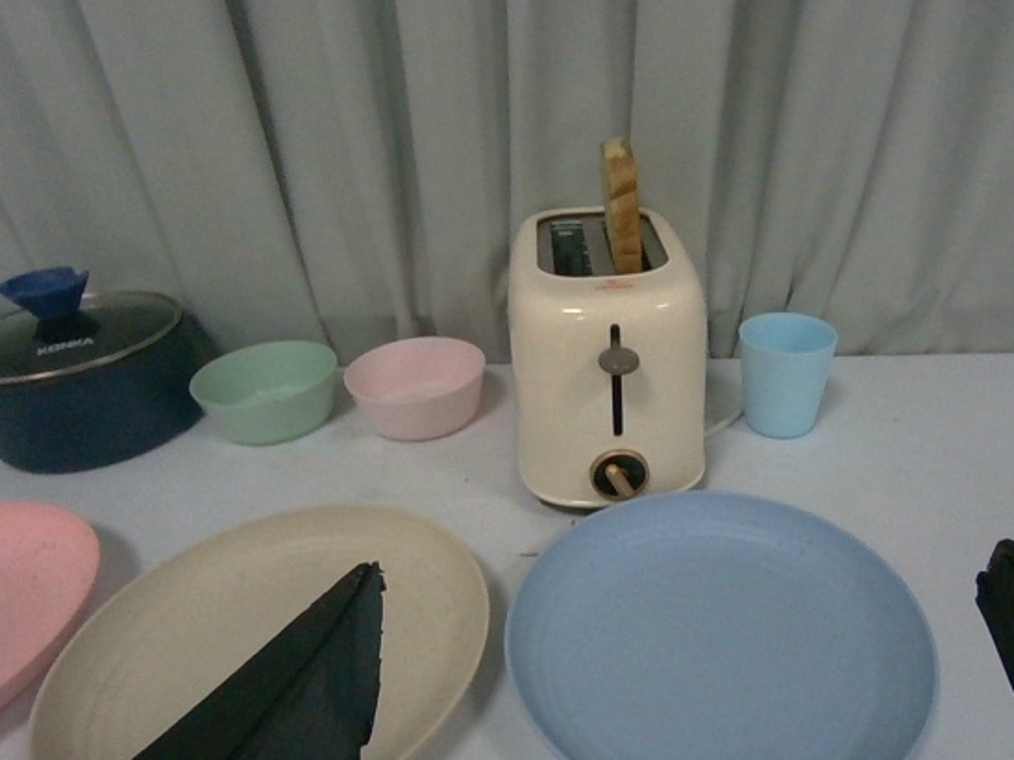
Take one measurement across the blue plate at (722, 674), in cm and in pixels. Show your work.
Physical size ~ 21.8 cm
Opposite edges: (534, 566), (910, 753)
Size in the image = sqrt((910 - 534)**2 + (753 - 566)**2) = 420 px
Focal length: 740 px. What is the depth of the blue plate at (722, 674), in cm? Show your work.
Distance from the camera = focal length * physical size / size in the image = 740 * 21.8 / 420 = 38.4 cm
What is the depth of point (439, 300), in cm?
67.2
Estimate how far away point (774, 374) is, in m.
0.574
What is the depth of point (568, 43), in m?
0.552
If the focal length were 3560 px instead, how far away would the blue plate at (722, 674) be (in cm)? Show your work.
Distance from the camera = focal length * physical size / size in the image = 3560 * 21.8 / 420 = 184.8 cm
